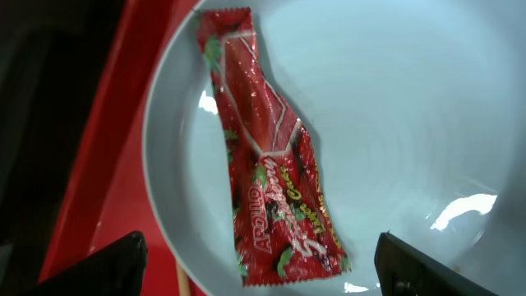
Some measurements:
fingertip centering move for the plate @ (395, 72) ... 61 millimetres to the right, then 52 millimetres up
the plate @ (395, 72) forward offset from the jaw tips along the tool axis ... 52 millimetres
